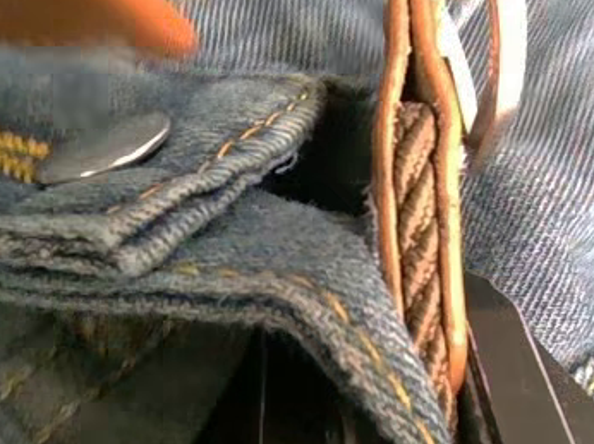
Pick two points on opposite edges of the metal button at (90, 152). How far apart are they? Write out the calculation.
Actual span: about 1.8 cm
Opposite edges: (34, 171), (171, 126)
Span in pixels = sqrt((171 - 34)^2 + (171 - 126)^2) = 144 px
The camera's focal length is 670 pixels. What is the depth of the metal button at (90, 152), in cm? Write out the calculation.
Depth = focal length * actual span / span in pixels = 670 * 1.8 / 144 = 8.4 cm
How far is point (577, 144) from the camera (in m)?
0.102
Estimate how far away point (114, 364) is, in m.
0.090
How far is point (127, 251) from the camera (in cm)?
6.4
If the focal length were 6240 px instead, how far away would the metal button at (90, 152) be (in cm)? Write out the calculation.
Depth = focal length * actual span / span in pixels = 6240 * 1.8 / 144 = 78.0 cm
